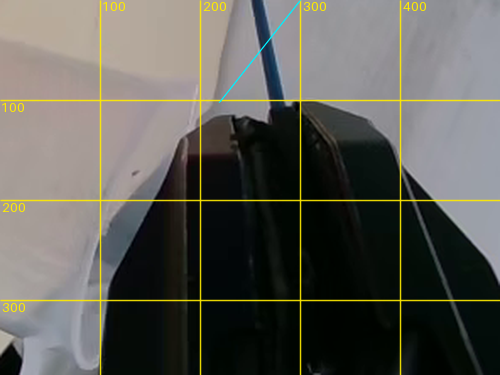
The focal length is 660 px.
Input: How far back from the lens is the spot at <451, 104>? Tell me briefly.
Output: Depth: 84.4cm.
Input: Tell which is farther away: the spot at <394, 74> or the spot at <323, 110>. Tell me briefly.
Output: The spot at <394, 74>, I'd say.
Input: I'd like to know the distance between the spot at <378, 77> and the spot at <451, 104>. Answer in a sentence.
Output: I'd say 9.5cm.
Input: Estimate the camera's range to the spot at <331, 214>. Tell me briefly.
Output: Close to 6.8cm.
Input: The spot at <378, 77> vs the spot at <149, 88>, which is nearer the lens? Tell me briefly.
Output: the spot at <149, 88>
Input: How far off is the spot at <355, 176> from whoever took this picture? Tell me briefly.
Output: 6.9cm, roughly.
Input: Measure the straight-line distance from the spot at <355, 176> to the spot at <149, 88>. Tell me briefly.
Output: Looks like 13.8cm.
